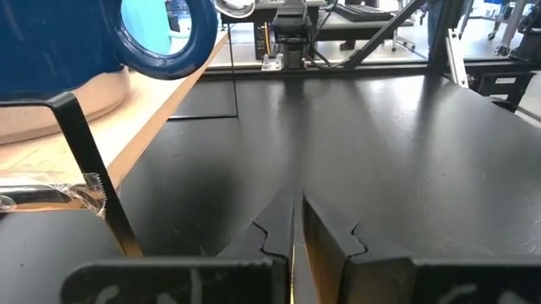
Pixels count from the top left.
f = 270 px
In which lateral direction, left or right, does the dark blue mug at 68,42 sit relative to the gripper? left
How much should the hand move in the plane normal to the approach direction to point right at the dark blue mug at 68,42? left by 0.107 m, up by 0.062 m
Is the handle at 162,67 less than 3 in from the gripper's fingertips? no
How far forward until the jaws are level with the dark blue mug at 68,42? around 0.041 m
